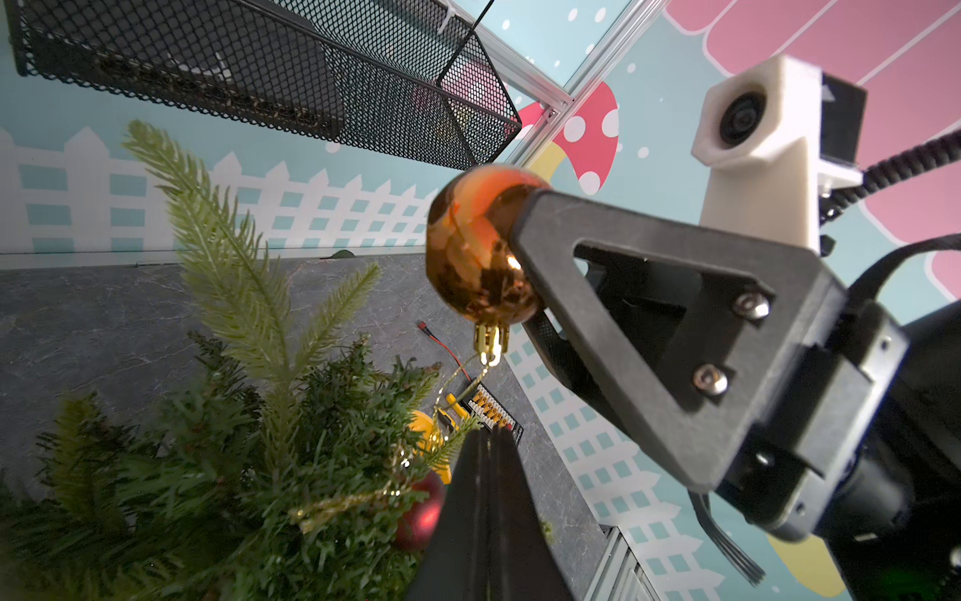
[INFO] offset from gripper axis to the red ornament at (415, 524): left 2.5 centimeters / down 3.9 centimeters
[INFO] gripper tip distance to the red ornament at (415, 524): 4.7 centimeters
